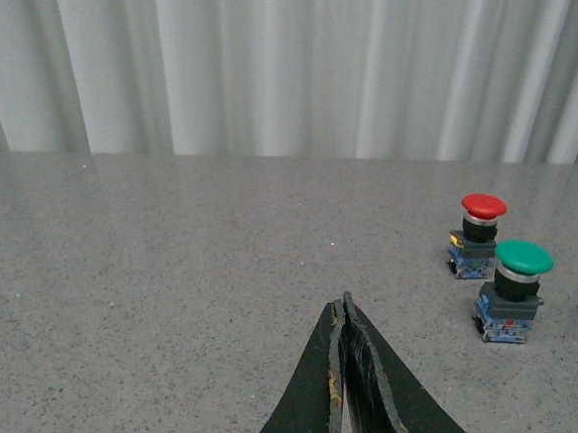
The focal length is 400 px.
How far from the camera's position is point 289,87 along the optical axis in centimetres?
64.7

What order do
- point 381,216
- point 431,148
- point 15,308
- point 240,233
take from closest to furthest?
point 15,308
point 240,233
point 381,216
point 431,148

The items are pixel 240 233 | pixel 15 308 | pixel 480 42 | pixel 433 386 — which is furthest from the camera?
pixel 480 42

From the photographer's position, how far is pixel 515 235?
1.484 feet

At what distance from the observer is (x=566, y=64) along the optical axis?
624 mm

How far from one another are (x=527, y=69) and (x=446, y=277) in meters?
0.446

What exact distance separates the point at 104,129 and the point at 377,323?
0.587 meters

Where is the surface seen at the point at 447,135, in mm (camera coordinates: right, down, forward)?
(268, -137, 663)

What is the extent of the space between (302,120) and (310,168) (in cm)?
9.1

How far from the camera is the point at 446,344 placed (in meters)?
0.302

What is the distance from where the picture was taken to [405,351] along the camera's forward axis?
29.5 cm

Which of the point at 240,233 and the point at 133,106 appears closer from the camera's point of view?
the point at 240,233

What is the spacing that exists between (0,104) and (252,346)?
2.116 ft

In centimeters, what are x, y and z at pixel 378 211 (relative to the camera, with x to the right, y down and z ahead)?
(11.5, -0.6, 50.6)

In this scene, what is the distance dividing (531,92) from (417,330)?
516 mm

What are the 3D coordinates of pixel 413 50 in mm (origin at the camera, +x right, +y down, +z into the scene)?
(198, -263, 624)

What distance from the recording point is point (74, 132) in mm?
718

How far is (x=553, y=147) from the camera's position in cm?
67.4

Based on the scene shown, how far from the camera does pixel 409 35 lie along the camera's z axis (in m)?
0.614

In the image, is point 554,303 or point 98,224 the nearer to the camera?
point 554,303

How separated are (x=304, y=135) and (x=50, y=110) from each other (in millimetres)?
445

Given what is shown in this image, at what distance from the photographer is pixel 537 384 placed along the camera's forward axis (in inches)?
10.53

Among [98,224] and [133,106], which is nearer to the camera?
[98,224]
